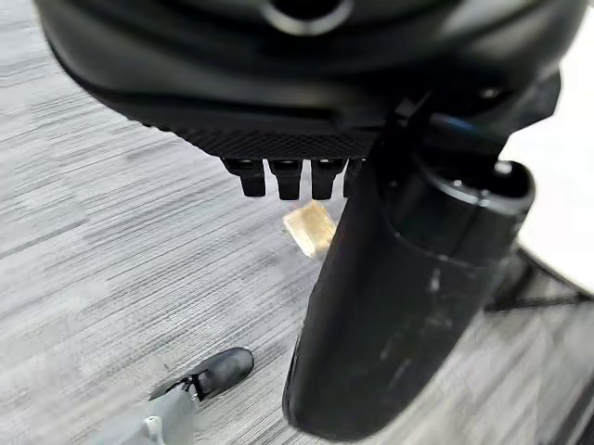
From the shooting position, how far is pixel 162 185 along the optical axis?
2.119 feet

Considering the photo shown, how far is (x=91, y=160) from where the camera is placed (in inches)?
24.62

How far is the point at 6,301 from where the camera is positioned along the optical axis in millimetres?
514

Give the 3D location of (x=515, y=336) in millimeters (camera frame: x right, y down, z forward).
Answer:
(559, 285, 778)

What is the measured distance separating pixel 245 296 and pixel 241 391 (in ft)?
0.610

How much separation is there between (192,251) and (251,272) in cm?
13.4

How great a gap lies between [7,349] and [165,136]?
20.40 inches

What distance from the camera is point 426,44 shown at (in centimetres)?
4.2

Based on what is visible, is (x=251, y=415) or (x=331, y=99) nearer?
(x=331, y=99)

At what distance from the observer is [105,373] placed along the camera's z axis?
1.711 ft

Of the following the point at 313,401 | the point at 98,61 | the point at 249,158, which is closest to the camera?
the point at 98,61

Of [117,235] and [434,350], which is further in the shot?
[117,235]

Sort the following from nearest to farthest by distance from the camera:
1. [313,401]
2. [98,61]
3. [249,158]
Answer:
[98,61] < [313,401] < [249,158]

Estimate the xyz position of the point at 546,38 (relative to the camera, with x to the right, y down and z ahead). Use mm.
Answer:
(34, -28, 40)

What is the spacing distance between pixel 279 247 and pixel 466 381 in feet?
1.844

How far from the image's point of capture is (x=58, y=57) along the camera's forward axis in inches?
2.00

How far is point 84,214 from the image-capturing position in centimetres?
59.0

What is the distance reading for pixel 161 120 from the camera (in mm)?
61

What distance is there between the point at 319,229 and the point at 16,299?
0.617m

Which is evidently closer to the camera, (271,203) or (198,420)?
(198,420)

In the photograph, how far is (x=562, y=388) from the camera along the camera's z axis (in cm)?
76.7

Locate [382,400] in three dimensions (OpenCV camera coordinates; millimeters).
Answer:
(18, 42, 70)

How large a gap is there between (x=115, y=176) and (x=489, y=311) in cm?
99.6
